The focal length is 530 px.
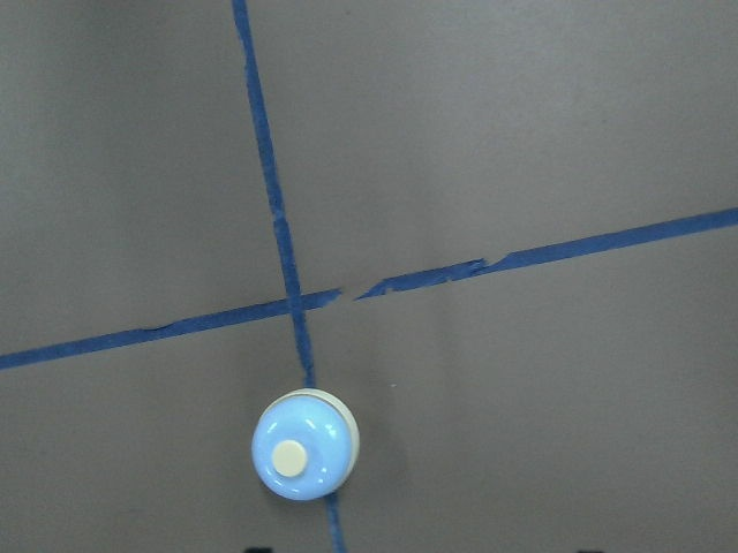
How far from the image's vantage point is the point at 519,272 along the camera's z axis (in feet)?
1.08

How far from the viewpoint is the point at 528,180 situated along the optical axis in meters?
0.33

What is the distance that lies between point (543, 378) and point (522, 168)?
12.9 centimetres

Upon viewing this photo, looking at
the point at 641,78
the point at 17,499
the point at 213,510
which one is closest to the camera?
the point at 641,78

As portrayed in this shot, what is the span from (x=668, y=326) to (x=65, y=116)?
0.43m

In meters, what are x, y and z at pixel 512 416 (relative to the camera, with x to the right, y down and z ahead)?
(0.086, 0.086, 0.323)

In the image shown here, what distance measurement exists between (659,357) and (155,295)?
0.32 meters

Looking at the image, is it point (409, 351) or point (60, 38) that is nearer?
point (409, 351)

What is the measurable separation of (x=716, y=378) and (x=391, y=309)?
0.632 ft

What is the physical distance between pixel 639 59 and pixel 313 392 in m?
0.29

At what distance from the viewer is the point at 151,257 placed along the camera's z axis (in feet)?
1.21

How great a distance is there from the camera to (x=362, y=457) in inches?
13.25

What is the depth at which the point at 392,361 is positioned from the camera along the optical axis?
0.34 metres

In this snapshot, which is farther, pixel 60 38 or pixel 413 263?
pixel 60 38

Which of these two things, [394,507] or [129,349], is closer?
[394,507]

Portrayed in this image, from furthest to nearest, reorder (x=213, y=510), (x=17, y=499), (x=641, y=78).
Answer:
(x=17, y=499), (x=213, y=510), (x=641, y=78)

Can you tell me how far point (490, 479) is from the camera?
12.72 inches

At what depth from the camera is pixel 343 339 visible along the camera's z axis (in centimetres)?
34.3

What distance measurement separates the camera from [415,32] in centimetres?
34.8

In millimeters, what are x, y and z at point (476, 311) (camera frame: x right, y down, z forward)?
(66, 23, 330)

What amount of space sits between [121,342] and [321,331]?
0.14 meters

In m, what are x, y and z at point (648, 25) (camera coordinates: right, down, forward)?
(0.170, -0.153, 0.325)

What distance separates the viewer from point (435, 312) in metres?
0.34
